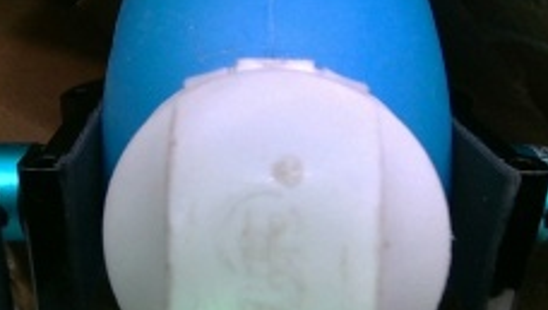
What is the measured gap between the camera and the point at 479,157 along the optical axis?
0.087m

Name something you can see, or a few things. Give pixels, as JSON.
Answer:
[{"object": "bottle", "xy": [277, 142]}]

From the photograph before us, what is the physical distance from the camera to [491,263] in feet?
0.282

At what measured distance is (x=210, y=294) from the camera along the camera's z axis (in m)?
0.058

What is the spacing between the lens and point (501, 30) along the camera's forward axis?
0.103 metres

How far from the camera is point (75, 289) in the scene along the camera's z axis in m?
0.081

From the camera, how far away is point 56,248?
0.077m
